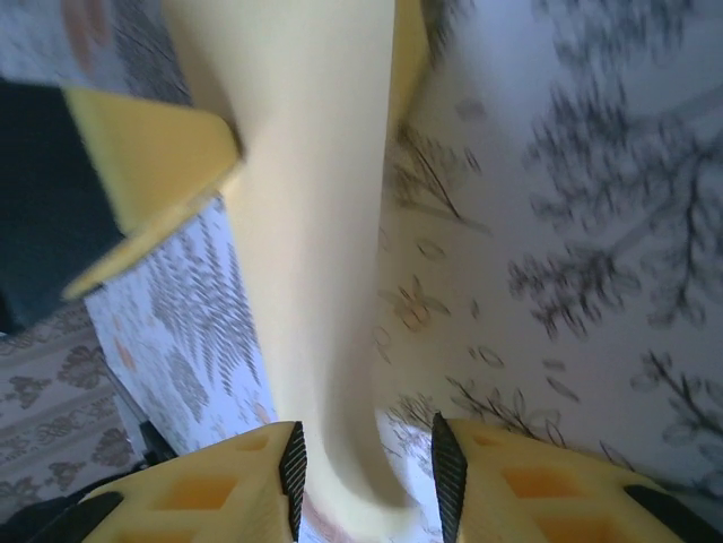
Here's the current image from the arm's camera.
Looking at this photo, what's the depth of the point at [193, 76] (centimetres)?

Somewhere near 13.8 centimetres.

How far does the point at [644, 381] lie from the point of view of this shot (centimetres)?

Maybe 6.4 centimetres.

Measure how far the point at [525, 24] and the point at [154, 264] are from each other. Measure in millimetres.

Roughly 233 millimetres in a straight line.

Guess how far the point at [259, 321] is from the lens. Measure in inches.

The camera is 6.3 inches from the point at [259, 321].

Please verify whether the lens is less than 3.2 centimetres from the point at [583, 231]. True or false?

False

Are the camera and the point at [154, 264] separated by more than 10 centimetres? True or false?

True

